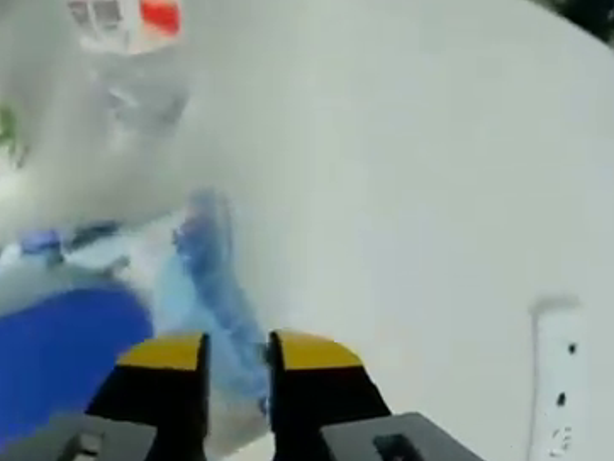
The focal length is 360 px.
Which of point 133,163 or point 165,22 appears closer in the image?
point 165,22

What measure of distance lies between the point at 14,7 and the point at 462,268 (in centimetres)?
43.3

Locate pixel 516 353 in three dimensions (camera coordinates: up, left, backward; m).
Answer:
(-0.076, -0.125, -0.177)

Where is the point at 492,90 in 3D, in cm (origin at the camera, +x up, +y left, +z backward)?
(11.0, -16.8, -26.7)

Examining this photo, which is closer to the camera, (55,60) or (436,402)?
(436,402)

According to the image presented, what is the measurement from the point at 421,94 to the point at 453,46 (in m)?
0.095

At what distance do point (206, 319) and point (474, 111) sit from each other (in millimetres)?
238

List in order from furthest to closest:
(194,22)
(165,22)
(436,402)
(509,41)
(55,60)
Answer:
(509,41), (194,22), (55,60), (436,402), (165,22)

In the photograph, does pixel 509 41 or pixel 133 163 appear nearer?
pixel 133 163

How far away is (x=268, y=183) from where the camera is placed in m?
0.187

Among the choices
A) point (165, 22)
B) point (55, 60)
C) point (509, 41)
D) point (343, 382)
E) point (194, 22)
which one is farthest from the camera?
point (509, 41)

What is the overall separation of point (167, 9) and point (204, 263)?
11.0 cm

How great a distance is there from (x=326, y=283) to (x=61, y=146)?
0.543 feet

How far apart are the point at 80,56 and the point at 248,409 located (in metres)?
0.249

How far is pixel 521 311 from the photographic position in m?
0.188

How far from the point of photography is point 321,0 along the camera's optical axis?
273 millimetres

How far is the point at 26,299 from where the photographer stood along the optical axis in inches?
5.03

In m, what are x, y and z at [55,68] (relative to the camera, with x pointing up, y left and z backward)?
(0.111, 0.176, -0.189)

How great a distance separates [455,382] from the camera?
0.538 ft

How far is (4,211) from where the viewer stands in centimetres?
14.5

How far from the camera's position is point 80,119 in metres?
0.178

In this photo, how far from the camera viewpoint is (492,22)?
0.333m

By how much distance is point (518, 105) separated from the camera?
26.8cm
